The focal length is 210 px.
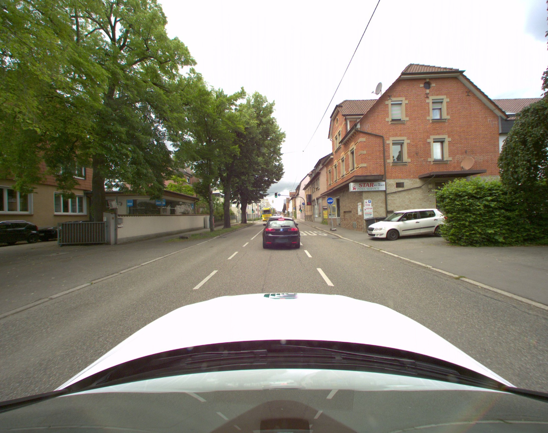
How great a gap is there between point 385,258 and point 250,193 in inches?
1182

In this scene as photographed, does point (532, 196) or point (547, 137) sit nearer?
point (547, 137)

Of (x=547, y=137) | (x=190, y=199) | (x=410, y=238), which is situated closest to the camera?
(x=547, y=137)

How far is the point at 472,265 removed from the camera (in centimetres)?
553

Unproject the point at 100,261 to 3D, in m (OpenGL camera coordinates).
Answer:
(-6.82, -1.74, -7.89)

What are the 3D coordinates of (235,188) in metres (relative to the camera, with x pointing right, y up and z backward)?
(-6.69, 4.23, -32.66)

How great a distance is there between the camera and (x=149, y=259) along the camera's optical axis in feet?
27.5

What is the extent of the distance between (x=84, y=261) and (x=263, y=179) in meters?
29.9

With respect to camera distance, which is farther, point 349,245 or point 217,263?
point 349,245

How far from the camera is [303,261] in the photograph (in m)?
6.85

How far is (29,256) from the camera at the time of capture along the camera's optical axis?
30.0 ft

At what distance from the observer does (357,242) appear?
1084 centimetres

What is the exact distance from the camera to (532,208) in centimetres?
769

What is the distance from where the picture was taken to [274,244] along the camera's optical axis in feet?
30.1

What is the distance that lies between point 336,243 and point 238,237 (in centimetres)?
745

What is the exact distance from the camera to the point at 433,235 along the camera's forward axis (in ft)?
36.2

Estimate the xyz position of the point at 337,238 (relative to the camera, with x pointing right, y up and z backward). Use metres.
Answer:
(4.03, -1.53, -13.73)

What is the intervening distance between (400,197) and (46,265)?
18.9 metres

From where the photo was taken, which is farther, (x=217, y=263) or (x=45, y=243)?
(x=45, y=243)

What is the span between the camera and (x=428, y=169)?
14.9 metres

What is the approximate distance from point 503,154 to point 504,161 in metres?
0.34

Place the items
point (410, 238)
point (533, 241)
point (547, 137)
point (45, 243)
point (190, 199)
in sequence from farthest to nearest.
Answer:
1. point (190, 199)
2. point (45, 243)
3. point (410, 238)
4. point (533, 241)
5. point (547, 137)

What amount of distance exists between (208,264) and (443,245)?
896 centimetres
